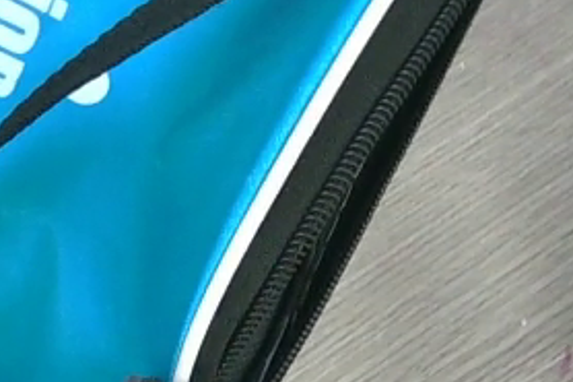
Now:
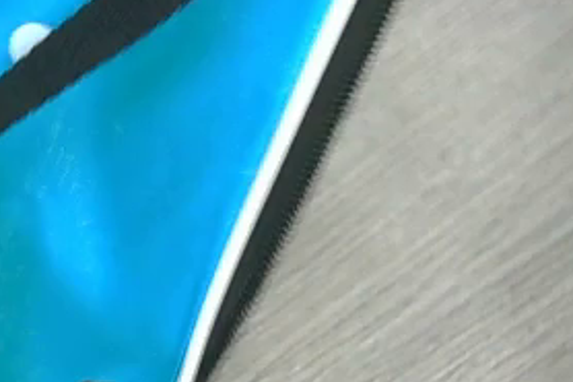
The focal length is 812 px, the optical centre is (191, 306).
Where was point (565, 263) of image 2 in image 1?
[510, 368]
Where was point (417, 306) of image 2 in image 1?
out of view
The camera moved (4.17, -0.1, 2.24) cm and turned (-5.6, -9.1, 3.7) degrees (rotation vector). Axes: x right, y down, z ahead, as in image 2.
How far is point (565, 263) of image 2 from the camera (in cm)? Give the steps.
In image 1: (510, 368)
Lens distortion: small
With the camera's turn undone = (510, 368) rotated by (5.6, 9.1, -3.7) degrees = (671, 263)
Disparity in x = 671 - 565 = 106 px
Pixels from centre = 671 - 191 = 480 px
Depth = (focal length * move right - pixels from centre * move ahead) / disparity = (812 * 4.17 - 480 * 2.24) / 106 = (3386.04 - 1075.2) / 106 = 2310.84 / 106 = 21.8 cm
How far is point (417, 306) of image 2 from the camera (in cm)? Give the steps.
In image 1: out of view, so can't triangulate
Depth: about 22.3 cm
